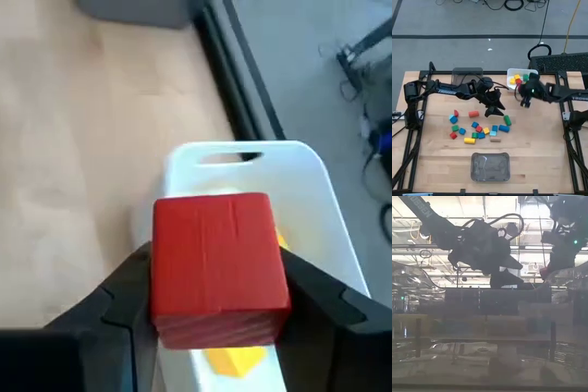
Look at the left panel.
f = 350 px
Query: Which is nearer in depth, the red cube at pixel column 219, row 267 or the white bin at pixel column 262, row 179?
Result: I'd say the red cube.
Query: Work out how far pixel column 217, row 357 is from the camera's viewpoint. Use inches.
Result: 9.0 inches or so.
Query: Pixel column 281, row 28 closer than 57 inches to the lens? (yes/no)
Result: No.
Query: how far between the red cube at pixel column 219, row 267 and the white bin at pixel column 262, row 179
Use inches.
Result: approx 9.0 inches
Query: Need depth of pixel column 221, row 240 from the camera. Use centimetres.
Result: 8.1 centimetres, roughly.
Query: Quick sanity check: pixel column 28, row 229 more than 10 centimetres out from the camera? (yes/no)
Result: Yes.
